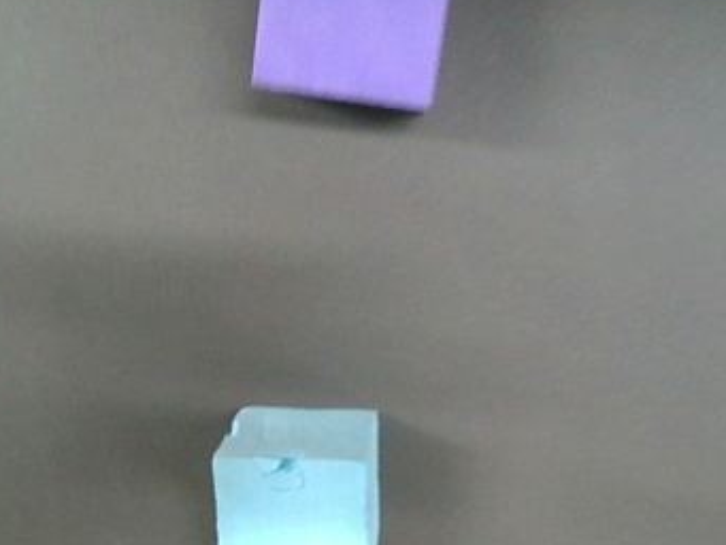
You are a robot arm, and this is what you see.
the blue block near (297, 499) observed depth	307 millimeters
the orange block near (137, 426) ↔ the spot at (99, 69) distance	orange block not found
